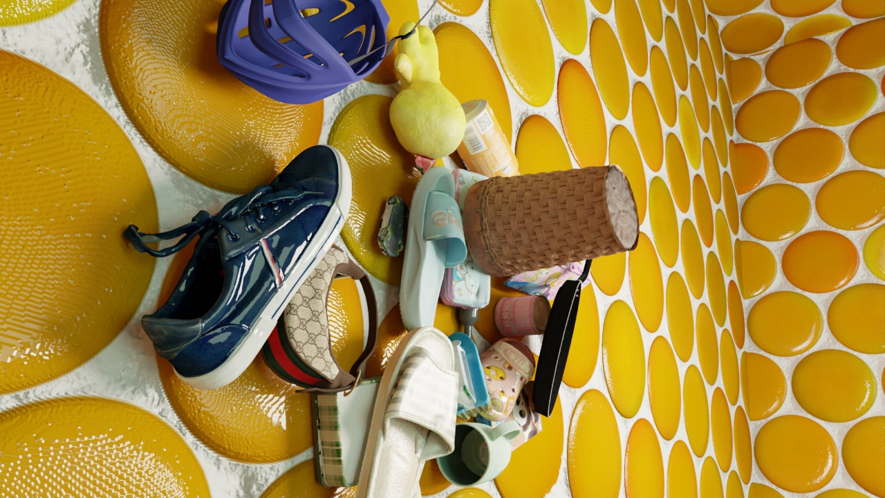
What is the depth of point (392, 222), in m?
0.838
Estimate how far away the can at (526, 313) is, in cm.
105.7
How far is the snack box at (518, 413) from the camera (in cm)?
102.0
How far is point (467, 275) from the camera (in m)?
0.944
